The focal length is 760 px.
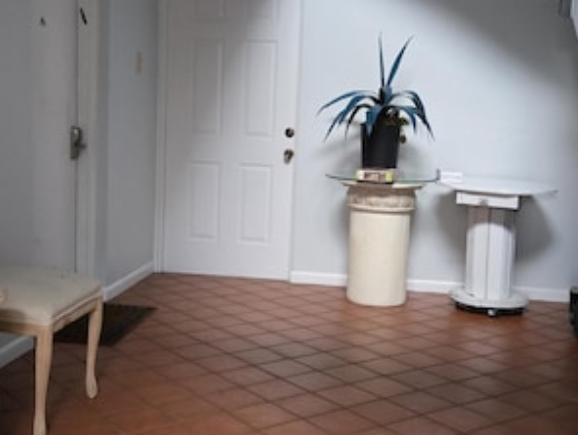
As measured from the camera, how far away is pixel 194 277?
504 cm

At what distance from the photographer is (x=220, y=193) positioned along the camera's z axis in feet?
16.6

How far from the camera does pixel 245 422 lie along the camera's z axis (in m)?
2.78

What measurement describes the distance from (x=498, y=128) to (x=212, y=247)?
1991mm

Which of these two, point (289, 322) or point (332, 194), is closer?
point (289, 322)

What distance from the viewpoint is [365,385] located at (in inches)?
126

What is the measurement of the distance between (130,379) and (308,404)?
0.75 metres

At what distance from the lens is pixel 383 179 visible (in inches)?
171

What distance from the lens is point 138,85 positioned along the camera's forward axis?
4614 millimetres

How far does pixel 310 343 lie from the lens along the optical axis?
12.3ft

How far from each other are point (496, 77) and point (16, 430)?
336 cm

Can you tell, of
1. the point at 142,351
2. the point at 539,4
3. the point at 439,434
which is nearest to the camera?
the point at 439,434

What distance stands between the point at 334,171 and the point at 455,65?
99 cm

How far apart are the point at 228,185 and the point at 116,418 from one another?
8.13 ft

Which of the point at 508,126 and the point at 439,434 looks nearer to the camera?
the point at 439,434

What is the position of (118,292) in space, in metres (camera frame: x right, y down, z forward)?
(-1.01, 0.45, 4.52)

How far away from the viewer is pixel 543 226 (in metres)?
4.69

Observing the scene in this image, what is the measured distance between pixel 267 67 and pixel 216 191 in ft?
2.87

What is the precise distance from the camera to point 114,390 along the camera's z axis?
9.88ft

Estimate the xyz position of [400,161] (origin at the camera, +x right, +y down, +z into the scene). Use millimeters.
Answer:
(703, -353, 4821)

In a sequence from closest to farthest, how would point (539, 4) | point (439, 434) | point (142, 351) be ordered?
point (439, 434) < point (142, 351) < point (539, 4)

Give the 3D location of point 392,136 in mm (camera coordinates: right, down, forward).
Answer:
(598, -470, 4411)

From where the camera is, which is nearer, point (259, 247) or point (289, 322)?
point (289, 322)
